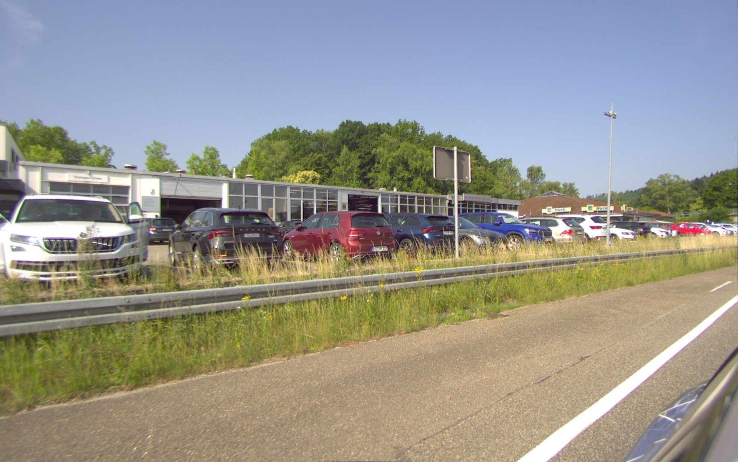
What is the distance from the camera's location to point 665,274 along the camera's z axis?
42.2 ft

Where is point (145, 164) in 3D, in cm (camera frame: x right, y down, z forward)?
(-3921, -1069, 6836)

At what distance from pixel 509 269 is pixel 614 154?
1095 cm

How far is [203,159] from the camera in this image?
245ft

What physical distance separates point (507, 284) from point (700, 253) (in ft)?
42.8

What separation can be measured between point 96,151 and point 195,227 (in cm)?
7251

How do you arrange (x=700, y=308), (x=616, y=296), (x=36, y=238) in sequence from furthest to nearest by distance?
1. (x=616, y=296)
2. (x=700, y=308)
3. (x=36, y=238)

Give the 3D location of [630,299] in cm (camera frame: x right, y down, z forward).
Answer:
(589, 155, 843)

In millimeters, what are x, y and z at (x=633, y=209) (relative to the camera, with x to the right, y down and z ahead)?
(44593, -2757, 63137)

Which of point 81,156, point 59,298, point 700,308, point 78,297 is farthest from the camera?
point 81,156

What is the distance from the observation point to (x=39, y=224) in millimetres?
6048

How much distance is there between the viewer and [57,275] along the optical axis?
4544 mm

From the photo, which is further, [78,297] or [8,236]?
[8,236]

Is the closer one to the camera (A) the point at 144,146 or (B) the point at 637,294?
(B) the point at 637,294

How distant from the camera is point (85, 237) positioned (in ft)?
15.2

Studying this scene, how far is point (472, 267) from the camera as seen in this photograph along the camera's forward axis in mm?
8331

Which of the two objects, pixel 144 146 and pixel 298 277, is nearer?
pixel 298 277

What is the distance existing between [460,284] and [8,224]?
826 centimetres

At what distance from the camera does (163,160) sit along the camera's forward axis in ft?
243

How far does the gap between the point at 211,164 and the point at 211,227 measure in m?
74.2

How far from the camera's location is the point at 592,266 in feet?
35.4

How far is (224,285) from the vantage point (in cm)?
550

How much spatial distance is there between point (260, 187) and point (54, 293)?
2611 cm
